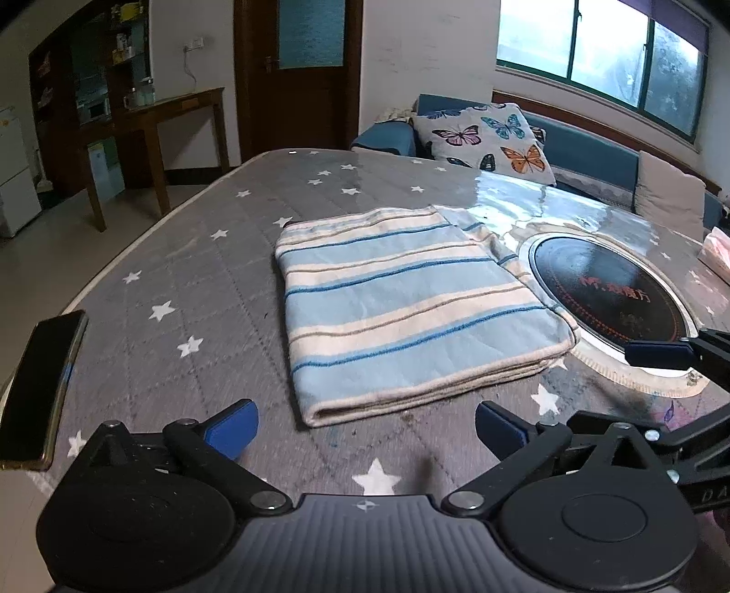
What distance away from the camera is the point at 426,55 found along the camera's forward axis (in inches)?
57.49

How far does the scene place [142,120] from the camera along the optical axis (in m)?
1.259

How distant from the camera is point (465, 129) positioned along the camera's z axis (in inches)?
53.13

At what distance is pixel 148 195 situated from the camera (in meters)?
2.181

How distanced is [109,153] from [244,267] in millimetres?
4061

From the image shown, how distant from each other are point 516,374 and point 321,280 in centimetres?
15.0

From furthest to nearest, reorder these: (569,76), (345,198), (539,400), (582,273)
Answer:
(569,76)
(345,198)
(582,273)
(539,400)

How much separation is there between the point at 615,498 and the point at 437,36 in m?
2.138

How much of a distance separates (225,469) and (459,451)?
0.452 ft

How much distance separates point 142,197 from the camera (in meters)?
2.159

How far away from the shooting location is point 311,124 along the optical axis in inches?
78.19

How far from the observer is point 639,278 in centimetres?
32.2

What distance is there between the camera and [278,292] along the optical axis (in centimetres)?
25.7

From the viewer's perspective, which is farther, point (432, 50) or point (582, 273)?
point (432, 50)

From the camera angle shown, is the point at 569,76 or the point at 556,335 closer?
the point at 556,335

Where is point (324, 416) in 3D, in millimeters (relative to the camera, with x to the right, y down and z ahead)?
(-23, 50, 176)

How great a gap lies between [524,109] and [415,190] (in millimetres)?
1967

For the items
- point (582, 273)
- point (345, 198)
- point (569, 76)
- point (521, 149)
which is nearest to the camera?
point (582, 273)

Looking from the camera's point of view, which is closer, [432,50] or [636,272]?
[636,272]

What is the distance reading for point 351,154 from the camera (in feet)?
1.843

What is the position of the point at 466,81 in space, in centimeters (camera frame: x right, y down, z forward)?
(57.2, -138.2, 152.3)

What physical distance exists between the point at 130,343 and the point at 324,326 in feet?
0.493

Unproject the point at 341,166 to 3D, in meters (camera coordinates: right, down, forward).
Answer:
(-0.040, -0.252, 0.505)
